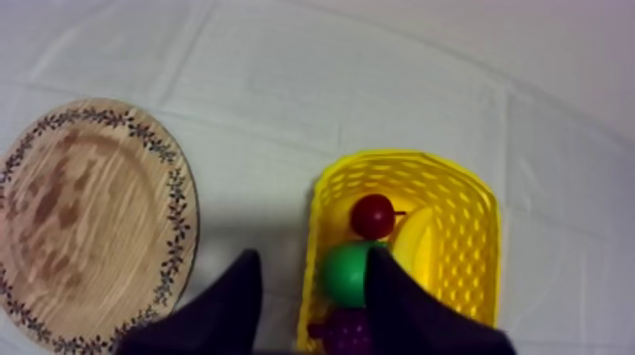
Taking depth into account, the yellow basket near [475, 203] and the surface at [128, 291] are 37 centimeters apart.
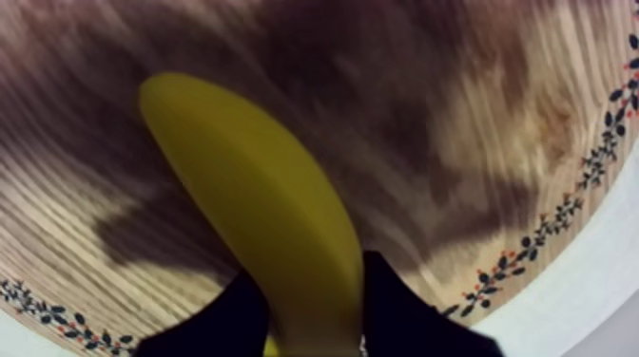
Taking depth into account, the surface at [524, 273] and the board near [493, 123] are 8 centimeters apart.
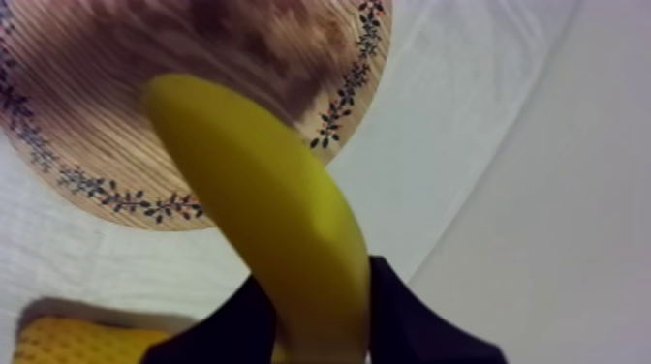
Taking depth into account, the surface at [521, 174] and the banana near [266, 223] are 41 centimeters apart.
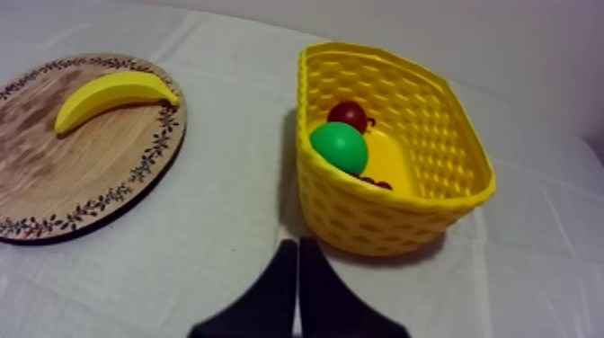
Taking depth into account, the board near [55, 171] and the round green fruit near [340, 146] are 29 centimeters apart.
